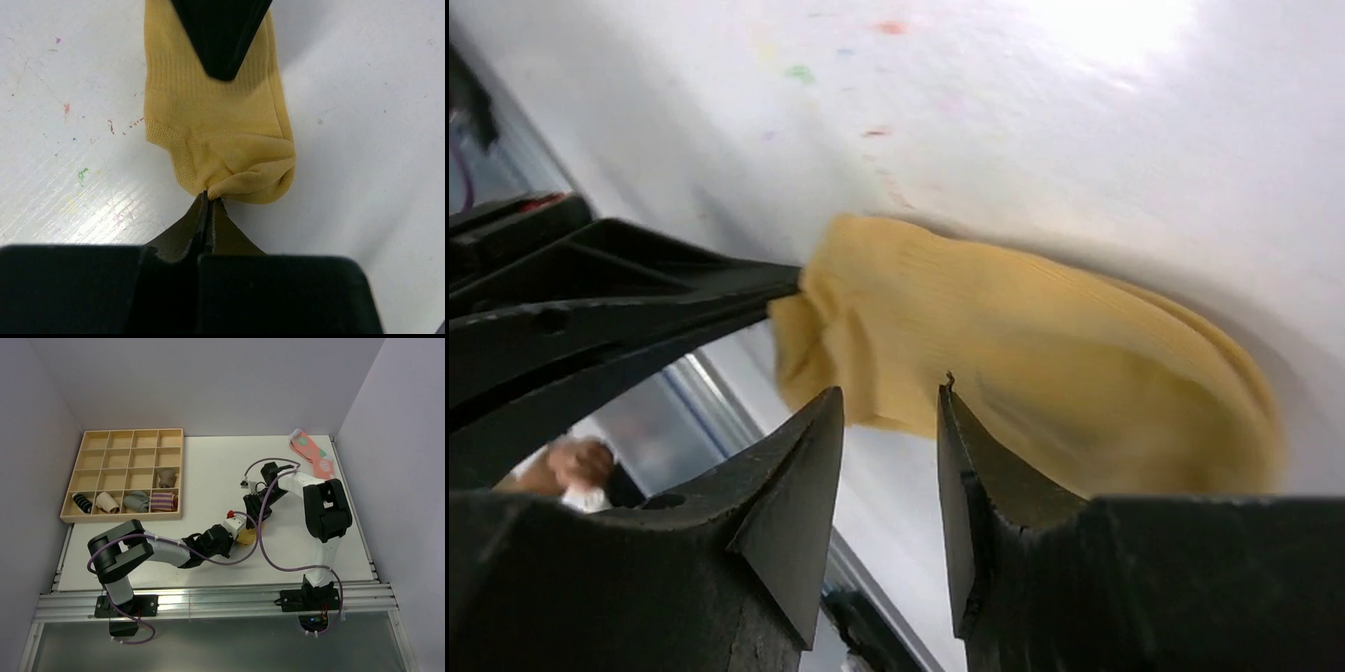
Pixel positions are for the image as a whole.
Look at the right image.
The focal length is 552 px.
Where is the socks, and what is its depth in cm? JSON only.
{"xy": [1037, 364], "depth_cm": 13.6}
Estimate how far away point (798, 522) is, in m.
0.098
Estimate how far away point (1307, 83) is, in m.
0.083
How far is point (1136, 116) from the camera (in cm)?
10.2
